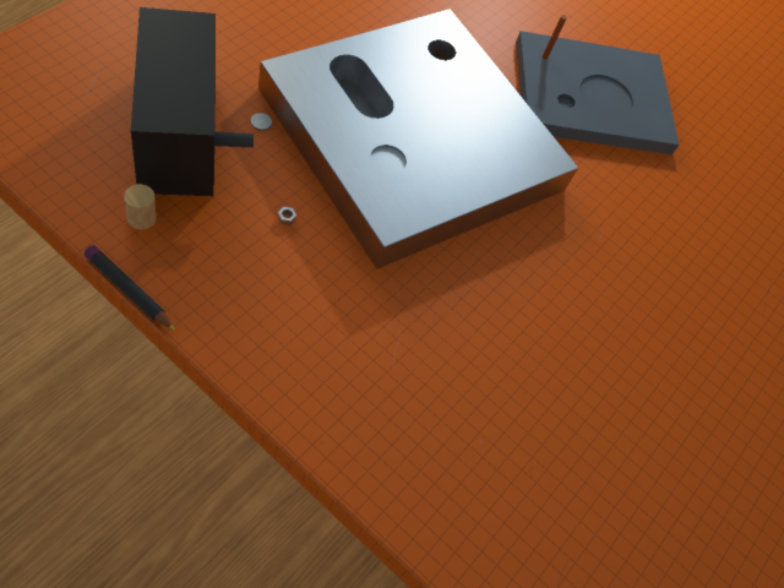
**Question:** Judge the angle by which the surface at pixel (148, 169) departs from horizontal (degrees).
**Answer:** Roughly 90°.

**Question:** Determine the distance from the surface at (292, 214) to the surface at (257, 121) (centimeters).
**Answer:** Roughly 10 cm.

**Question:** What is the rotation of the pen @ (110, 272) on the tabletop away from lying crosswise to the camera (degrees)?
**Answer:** Roughly 41°.

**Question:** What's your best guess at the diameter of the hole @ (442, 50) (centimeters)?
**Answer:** Roughly 3 cm.

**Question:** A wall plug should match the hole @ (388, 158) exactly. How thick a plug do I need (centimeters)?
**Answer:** Roughly 3 cm.

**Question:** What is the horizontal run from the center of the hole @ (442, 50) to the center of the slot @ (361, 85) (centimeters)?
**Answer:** Roughly 9 cm.

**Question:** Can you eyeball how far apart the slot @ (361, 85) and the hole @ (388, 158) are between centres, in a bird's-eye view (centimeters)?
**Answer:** Roughly 8 cm.

